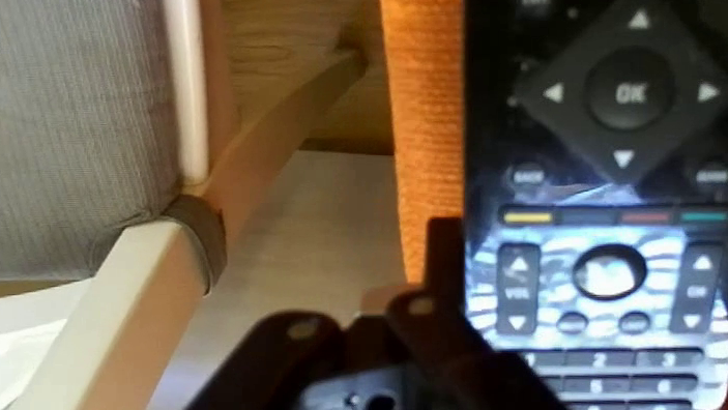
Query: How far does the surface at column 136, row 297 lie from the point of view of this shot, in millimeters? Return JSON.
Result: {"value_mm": 402}
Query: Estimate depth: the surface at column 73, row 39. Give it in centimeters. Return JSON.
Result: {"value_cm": 39.4}
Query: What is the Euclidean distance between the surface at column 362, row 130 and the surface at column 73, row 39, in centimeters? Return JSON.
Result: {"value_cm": 55.4}
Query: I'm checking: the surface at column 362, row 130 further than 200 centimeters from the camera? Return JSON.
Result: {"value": false}
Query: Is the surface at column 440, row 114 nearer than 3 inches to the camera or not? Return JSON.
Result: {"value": false}
